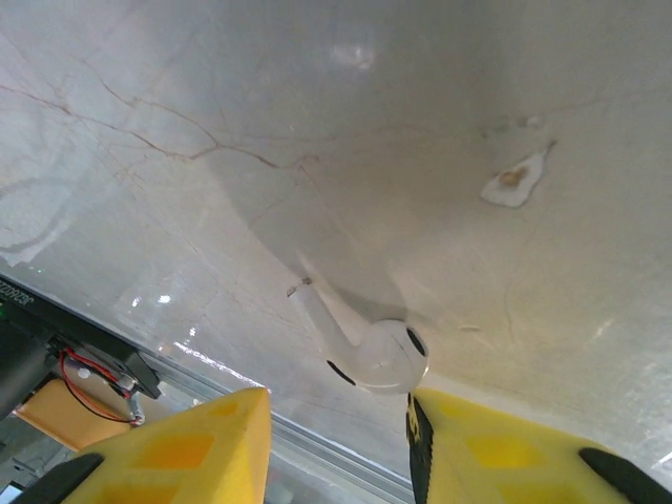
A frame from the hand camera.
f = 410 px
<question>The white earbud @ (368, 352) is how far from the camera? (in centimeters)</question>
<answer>8.7</answer>
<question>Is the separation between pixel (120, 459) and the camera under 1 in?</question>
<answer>nope</answer>
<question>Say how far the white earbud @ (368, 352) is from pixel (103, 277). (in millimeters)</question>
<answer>123</answer>
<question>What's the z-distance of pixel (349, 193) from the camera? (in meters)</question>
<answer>0.067</answer>
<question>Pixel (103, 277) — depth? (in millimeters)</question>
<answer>162</answer>
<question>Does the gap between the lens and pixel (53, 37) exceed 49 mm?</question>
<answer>yep</answer>
